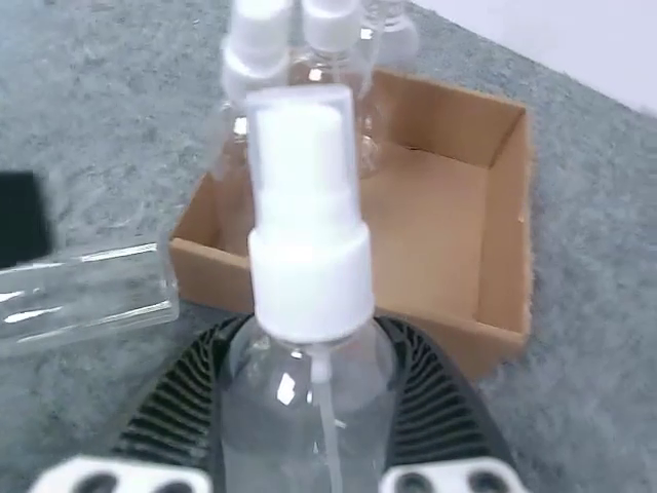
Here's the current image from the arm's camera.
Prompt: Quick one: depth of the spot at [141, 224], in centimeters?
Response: 26.0 centimeters

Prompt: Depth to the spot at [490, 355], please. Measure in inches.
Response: 8.0 inches

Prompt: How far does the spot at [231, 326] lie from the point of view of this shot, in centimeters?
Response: 11.8 centimeters

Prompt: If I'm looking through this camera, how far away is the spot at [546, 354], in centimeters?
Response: 25.0 centimeters

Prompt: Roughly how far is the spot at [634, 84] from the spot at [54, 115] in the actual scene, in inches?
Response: 16.2 inches

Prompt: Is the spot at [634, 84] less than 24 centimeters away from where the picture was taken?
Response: no

